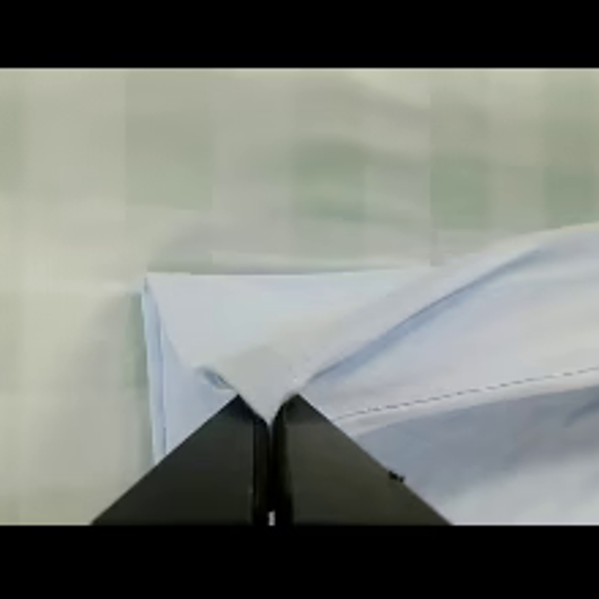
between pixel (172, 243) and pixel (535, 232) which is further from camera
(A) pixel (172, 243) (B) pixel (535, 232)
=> (B) pixel (535, 232)
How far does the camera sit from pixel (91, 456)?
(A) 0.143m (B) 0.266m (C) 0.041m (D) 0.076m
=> (B) 0.266m
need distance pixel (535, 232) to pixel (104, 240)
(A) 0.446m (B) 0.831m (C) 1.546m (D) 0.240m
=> (D) 0.240m
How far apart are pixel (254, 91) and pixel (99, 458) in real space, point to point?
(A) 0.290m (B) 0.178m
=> (B) 0.178m
